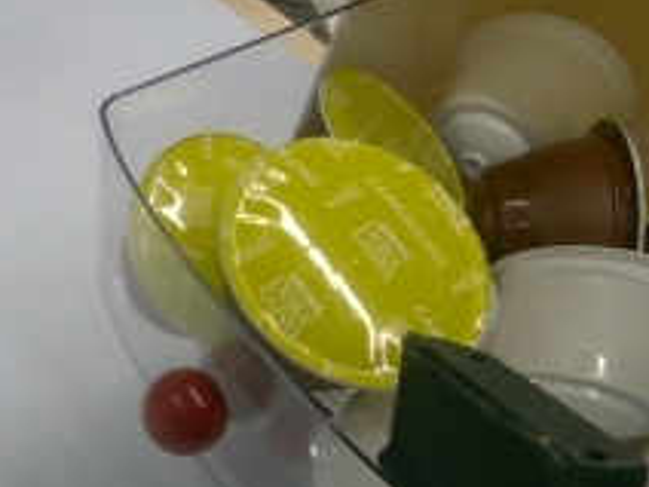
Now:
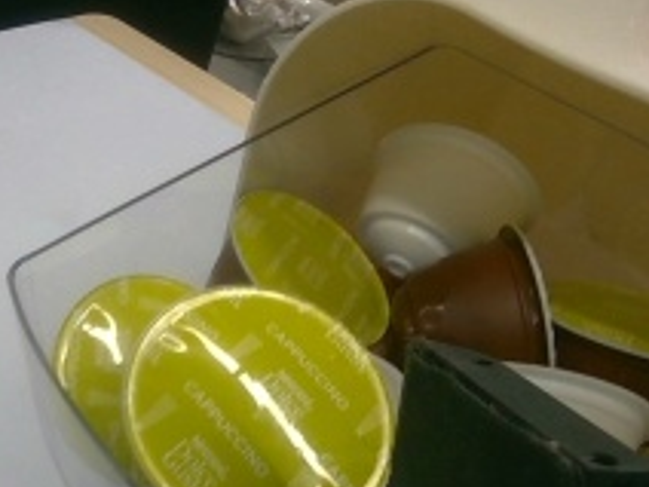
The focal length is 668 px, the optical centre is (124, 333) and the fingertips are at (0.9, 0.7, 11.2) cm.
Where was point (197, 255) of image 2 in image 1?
[275, 128]
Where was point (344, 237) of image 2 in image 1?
[425, 127]
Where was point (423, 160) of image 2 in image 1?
[519, 52]
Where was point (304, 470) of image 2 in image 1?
[399, 318]
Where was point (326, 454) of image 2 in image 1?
[421, 306]
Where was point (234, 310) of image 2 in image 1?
[334, 160]
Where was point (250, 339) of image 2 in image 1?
[350, 188]
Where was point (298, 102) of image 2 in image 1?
out of view
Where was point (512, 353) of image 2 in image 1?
[599, 241]
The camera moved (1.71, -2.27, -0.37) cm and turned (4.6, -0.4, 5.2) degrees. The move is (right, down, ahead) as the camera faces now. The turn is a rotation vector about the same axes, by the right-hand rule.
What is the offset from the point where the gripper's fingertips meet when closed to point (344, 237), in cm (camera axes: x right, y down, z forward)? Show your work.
In image 1: (425, 127)
Lens distortion: small
Corrected for the turn = (425, 127) rotated by (-4.6, 0.4, -5.2) degrees = (407, 158)
Disparity in y = 158 - 237 = -79 px
Pixels from centre = 158 - 333 = -175 px
Depth = (focal length * move down - pixels from centre * move ahead) / disparity = (668 * (-2.27) - (-175) * (-0.37)) / (-79) = (-1516.36 - 64.75) / (-79) = -1581.11 / (-79) = 20.0 cm
Right of the camera = (x - centre x) * depth / focal length = (344 - 124) * 20.0 / 668 = 6.6 cm
Down from the camera = (y - centre y) * depth / focal length = (237 - 333) * 20.0 / 668 = -2.9 cm
From the fingertips = (right, down, depth) - fingertips = (6.6, -2.9, 20.0) - (0.9, 0.7, 11.2) = (5.7, -3.6, 8.8) cm
Between the fingers? no
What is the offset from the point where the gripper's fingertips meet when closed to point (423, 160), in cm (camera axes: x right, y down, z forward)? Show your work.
In image 1: (519, 52)
Lens distortion: small
Corrected for the turn = (519, 52) rotated by (-4.6, 0.4, -5.2) degrees = (489, 79)
Disparity in y = 79 - 160 = -81 px
Pixels from centre = 79 - 333 = -254 px
Depth = (focal length * move down - pixels from centre * move ahead) / disparity = (668 * (-2.27) - (-254) * (-0.37)) / (-81) = (-1516.36 - 93.98) / (-81) = -1610.34 / (-81) = 19.9 cm
Right of the camera = (x - centre x) * depth / focal length = (423 - 124) * 19.9 / 668 = 8.9 cm
Down from the camera = (y - centre y) * depth / focal length = (160 - 333) * 19.9 / 668 = -5.2 cm
From the fingertips = (right, down, depth) - fingertips = (8.9, -5.2, 19.9) - (0.9, 0.7, 11.2) = (8.0, -5.9, 8.7) cm
Between the fingers? no
